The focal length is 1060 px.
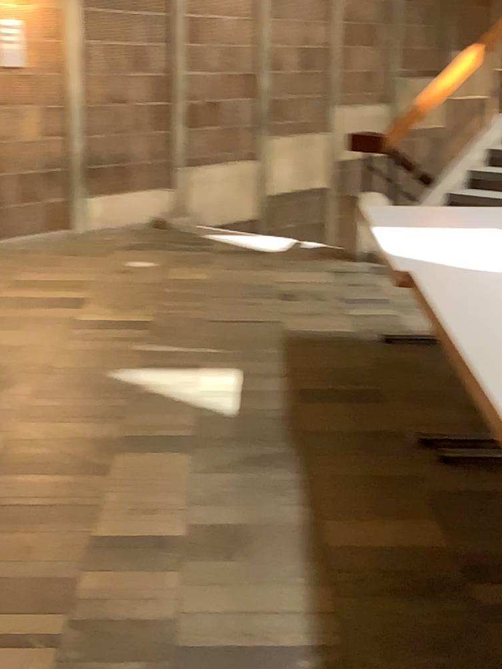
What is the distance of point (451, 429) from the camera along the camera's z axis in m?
4.38

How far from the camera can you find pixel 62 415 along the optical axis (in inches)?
178

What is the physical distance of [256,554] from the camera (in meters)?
3.35

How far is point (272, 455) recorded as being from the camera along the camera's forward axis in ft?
13.6

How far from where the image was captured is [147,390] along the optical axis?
15.9 feet

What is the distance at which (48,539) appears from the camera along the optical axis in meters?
3.42

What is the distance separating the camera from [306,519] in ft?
11.8

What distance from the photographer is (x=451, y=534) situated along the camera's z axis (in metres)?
3.48
